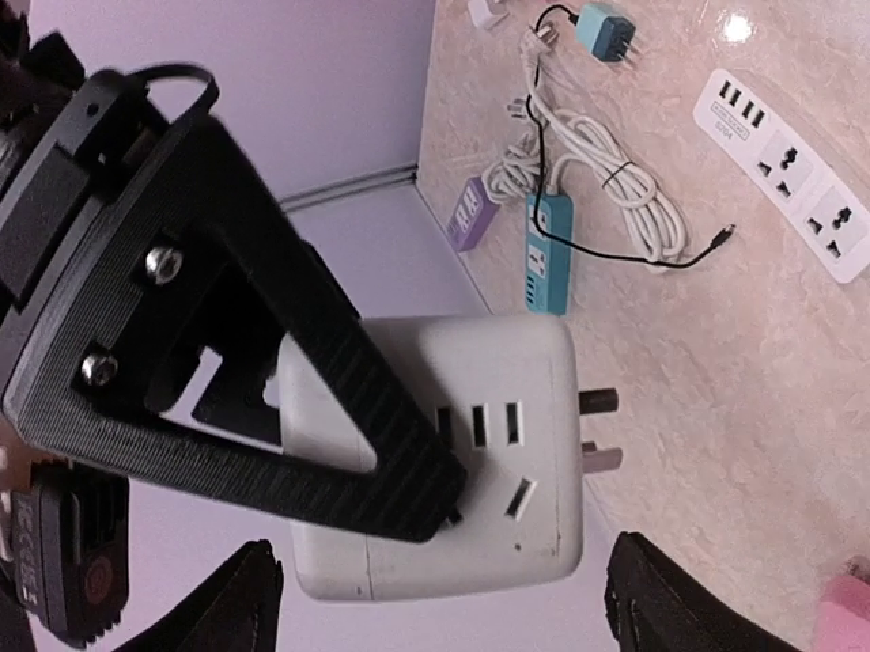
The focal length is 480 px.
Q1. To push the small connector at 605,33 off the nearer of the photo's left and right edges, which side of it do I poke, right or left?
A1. left

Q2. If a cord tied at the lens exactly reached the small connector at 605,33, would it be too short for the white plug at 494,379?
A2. no

